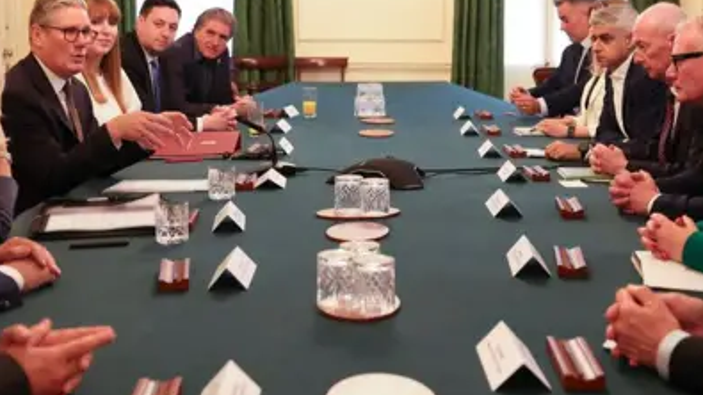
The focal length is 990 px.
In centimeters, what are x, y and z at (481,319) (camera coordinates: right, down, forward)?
(22, 21, 168)

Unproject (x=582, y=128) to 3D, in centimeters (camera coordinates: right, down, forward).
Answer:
(100, -29, 425)

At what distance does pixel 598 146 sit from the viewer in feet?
10.7

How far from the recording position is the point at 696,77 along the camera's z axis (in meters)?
2.75

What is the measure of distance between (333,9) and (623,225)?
6.16 metres

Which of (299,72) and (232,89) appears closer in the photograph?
(232,89)

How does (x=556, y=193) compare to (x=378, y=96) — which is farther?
(x=378, y=96)

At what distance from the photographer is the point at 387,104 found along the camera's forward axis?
18.7 ft

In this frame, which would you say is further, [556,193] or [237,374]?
[556,193]

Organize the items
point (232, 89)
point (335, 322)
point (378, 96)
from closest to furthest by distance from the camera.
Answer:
point (335, 322) < point (378, 96) < point (232, 89)

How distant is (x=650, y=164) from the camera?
328cm

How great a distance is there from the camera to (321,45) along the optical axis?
8.37 meters

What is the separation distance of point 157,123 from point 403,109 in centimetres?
255

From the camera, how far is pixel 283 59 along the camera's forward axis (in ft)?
26.3

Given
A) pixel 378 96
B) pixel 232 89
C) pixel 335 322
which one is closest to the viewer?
pixel 335 322

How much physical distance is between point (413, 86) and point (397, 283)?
5217mm

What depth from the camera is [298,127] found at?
456 centimetres

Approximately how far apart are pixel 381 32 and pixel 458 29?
67 cm

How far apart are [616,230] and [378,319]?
93 cm

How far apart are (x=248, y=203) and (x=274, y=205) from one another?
79 millimetres

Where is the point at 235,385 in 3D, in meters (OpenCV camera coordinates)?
(-0.15, 0.24, 1.30)

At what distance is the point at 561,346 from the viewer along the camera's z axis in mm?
1485

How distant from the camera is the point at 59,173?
298 cm
